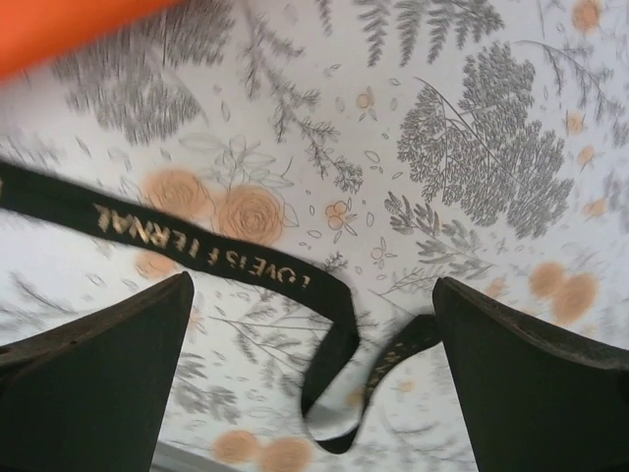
### If the orange paper @ (40, 29) were knocked straight sideways toward the closer of the photo's left and right edges, which edge would it head for, left or right?
[A] right
[B] left
B

### If the frame stays fixed, which way must the picture move to put the black ribbon @ (55, 201) in the centre, left or right?
[A] right
[B] left
A

### The orange paper @ (40, 29) should sit in the middle of the final image. Adding canvas is not allowed, only trimming: which side, left or right?
[A] right
[B] left
A

